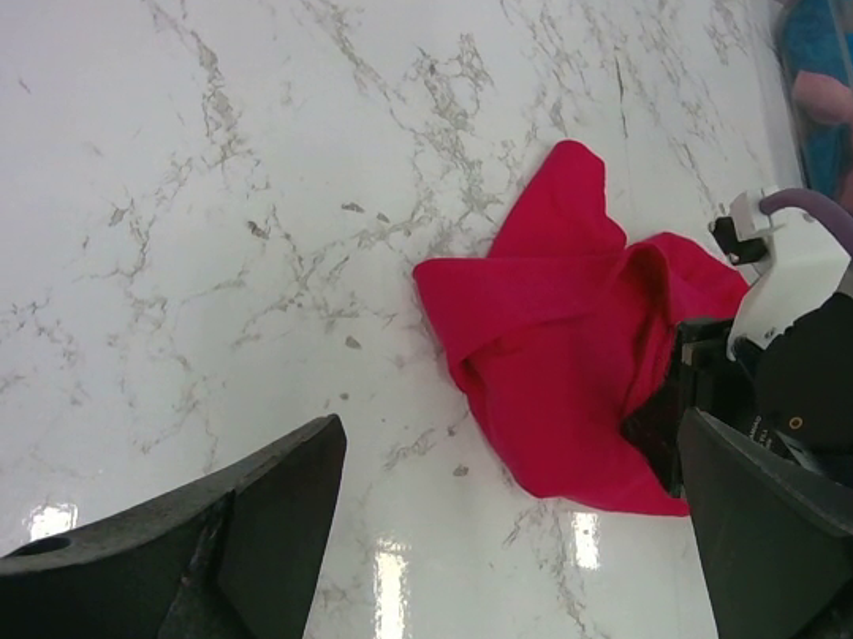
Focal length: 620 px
How far is the crimson cloth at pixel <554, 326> from the end effector fingertips? Answer in a sentence. Right now, the crimson cloth is 24.6 cm from the gripper tips.
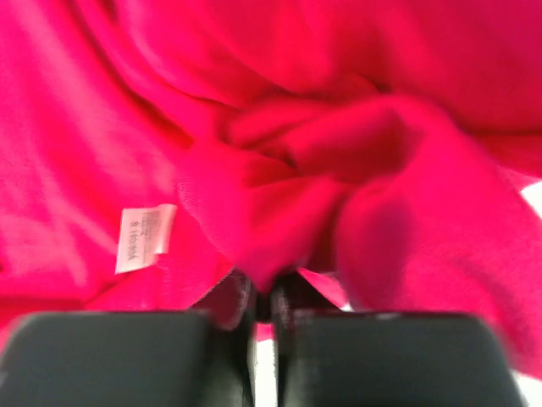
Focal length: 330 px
How far is the white label at pixel <146, 226> from the end effector fingertips? Answer in a sentence. Right now, the white label at pixel <146, 226> is 6.5 cm from the gripper tips.
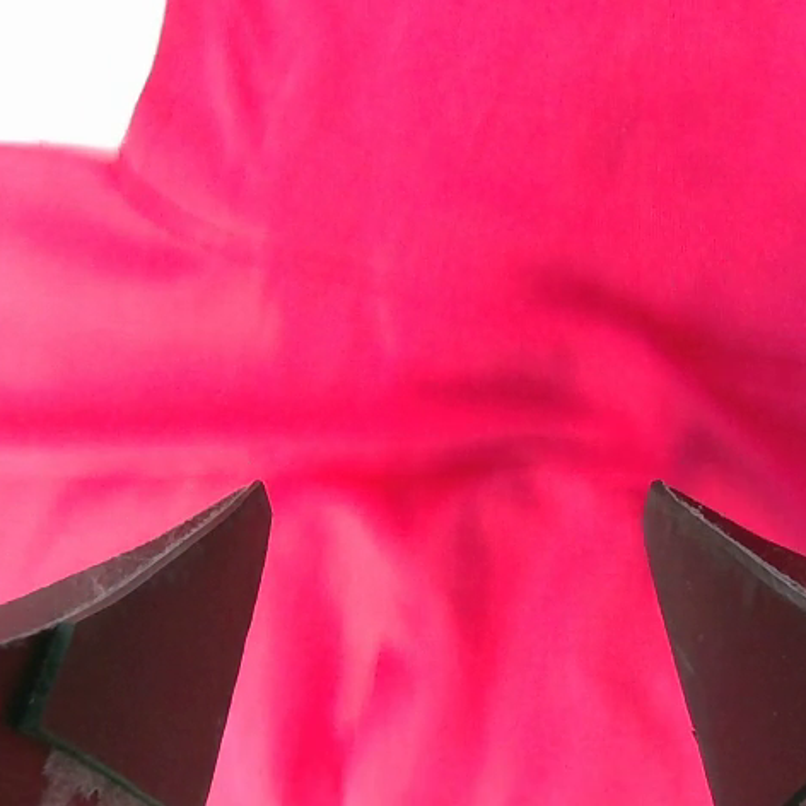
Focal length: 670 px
How far is the crimson cloth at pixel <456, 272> from the end effector fingertips? Answer in a sentence. Right now, the crimson cloth is 6.4 cm from the gripper tips.
